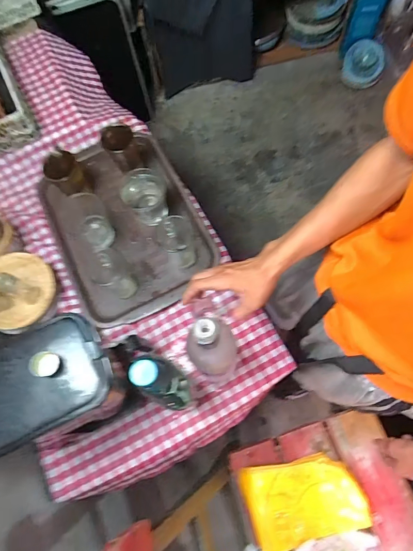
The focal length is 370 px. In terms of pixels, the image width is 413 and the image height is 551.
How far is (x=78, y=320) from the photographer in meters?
0.497

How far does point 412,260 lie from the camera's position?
1.131 feet

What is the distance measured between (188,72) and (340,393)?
5.072ft

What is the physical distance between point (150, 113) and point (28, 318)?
1332 millimetres

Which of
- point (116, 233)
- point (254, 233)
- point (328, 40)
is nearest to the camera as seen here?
point (116, 233)

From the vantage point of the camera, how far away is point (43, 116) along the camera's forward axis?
0.864m

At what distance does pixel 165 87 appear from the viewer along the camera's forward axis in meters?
1.653

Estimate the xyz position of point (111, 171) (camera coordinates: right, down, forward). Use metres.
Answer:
(-0.220, -0.240, 0.852)

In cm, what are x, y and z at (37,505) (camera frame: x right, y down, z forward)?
(-28.0, 37.9, 60.8)

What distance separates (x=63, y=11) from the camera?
3.887 ft

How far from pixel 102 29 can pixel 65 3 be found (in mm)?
162

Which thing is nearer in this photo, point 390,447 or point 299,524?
point 390,447

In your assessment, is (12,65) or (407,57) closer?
(12,65)

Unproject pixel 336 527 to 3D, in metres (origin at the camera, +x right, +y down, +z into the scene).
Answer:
(0.284, 0.549, 0.801)

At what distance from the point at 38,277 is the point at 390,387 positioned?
2.084ft

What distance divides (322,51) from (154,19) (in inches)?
32.24

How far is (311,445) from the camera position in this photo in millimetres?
873

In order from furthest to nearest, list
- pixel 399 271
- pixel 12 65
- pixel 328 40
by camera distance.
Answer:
pixel 328 40 > pixel 12 65 > pixel 399 271

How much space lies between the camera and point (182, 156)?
5.237 feet

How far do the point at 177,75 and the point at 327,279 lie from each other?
4.740 ft

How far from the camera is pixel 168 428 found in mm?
663

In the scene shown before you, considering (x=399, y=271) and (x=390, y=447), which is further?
(x=390, y=447)

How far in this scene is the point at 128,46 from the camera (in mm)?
1413
